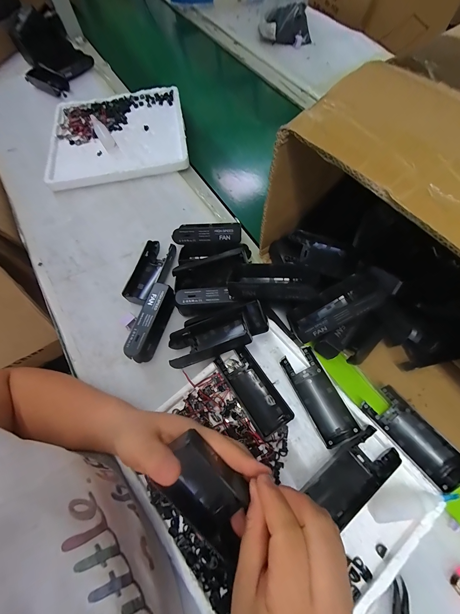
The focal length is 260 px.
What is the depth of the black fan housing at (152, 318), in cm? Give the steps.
Opposite edges: (167, 284), (134, 361)
Physical size ≈ 11.6 cm
Size in pixels = √((167 - 134)² + (361 - 284)²) = 84 px
Depth = focal length × physical size / size in pixels = 260 × 11.6 / 84 = 35.9 cm
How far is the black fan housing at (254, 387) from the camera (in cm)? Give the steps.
Opposite edges: (220, 356), (273, 433)
Physical size ≈ 11.6 cm
Size in pixels = √((273 - 220)² + (433 - 356)²) = 93 px
Depth = focal length × physical size / size in pixels = 260 × 11.6 / 93 = 32.4 cm
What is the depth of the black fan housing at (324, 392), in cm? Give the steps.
Opposite edges: (302, 348), (353, 437)
Physical size ≈ 12.2 cm
Size in pixels = √((353 - 302)² + (437 - 348)²) = 103 px
Depth = focal length × physical size / size in pixels = 260 × 12.2 / 103 = 30.8 cm
